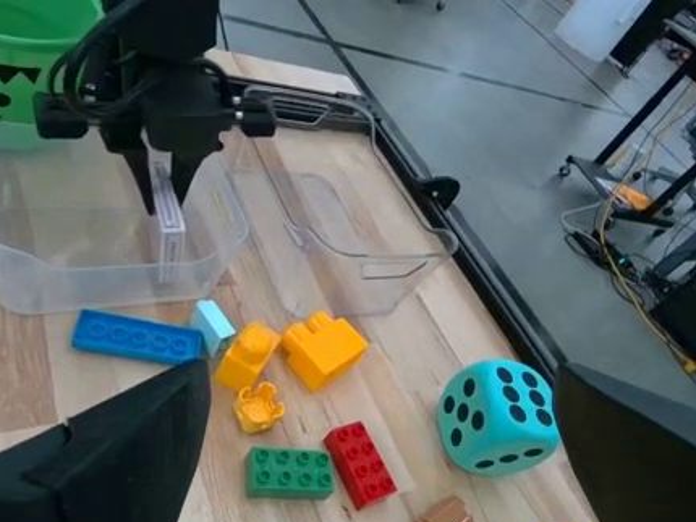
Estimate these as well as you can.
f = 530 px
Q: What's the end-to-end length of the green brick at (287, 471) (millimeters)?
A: 65
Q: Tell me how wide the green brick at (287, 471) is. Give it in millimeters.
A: 35
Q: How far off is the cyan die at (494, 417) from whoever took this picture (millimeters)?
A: 445
